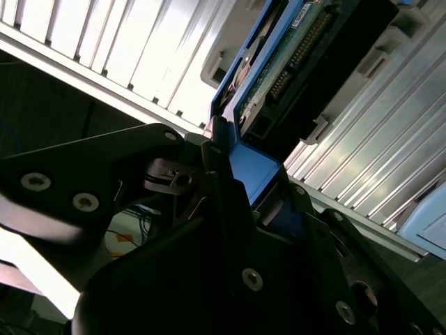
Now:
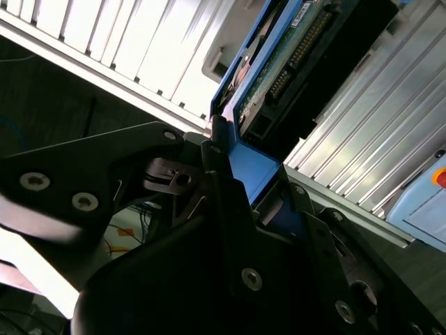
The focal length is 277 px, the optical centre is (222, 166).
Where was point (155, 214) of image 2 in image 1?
[154, 220]
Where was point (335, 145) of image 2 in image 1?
[344, 155]
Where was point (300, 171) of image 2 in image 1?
[306, 182]
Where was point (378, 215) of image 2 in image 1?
[389, 228]
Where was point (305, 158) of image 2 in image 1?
[312, 169]
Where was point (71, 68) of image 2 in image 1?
[59, 74]
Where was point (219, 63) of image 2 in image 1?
[218, 69]
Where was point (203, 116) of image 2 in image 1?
[202, 126]
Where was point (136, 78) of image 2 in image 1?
[130, 85]
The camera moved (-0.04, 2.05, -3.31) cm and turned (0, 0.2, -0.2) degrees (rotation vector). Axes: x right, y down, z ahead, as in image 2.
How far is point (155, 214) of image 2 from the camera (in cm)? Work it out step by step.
In image 1: (154, 220)
Lens distortion: small
Corrected for the turn = (154, 220) rotated by (0, -0.2, 0.2) degrees = (153, 220)
Parallax in y = 220 - 214 = 6 px, too small to triangulate
Depth by eye: about 135.9 cm
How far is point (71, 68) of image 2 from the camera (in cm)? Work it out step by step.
In image 1: (59, 74)
Lens distortion: small
Corrected for the turn = (59, 74) rotated by (0, -0.2, 0.2) degrees = (58, 73)
Parallax in x = 58 - 71 = -13 px
Pixels from centre = 58 - 222 = -164 px
Depth = (focal length * move right - pixels from centre * move ahead) / parallax = (277 * (-0.04) - (-164) * (-3.31)) / (-13) = (-11.08 - 542.84) / (-13) = -553.92 / (-13) = 42.6 cm
